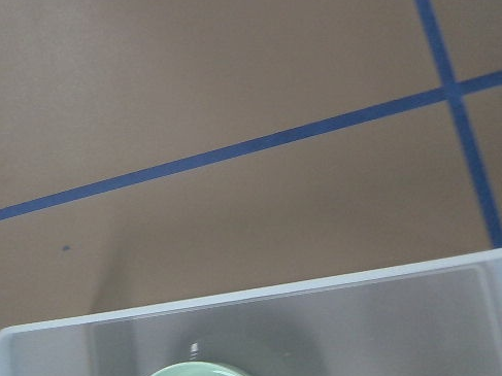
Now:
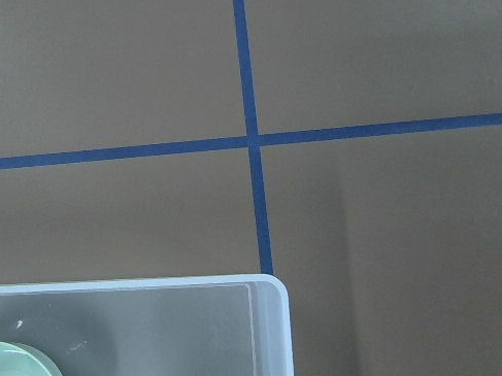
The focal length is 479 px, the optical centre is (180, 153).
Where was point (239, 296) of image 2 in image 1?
[470, 281]
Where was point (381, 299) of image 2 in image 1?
out of view
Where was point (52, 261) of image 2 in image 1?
[234, 267]
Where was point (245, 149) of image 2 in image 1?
[444, 103]
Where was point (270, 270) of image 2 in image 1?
out of view
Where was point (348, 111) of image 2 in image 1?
out of view
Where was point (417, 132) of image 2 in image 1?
out of view
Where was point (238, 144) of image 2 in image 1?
[433, 99]
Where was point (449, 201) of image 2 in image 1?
out of view
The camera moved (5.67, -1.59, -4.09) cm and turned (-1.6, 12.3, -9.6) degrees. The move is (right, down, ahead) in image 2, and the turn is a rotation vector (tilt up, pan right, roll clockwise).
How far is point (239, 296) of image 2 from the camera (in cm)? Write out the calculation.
Match in image 1: (470, 281)
Lens distortion: small
Corrected for the turn = (470, 281) rotated by (1.6, -12.3, 9.6) degrees = (322, 290)
Disparity in x = 322 − 239 = 83 px
Pixels from centre = 322 − 180 = 142 px
Depth = (focal length × move right − pixels from centre × move ahead) / disparity = (479 × 5.67 − 142 × (-4.09)) / 83 = (2715.93 − (-580.78)) / 83 = 3296.71 / 83 = 39.7 cm
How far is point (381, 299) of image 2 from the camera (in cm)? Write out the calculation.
Match in image 1: out of view, so can't triangulate
Estimated depth ≈ 38.2 cm
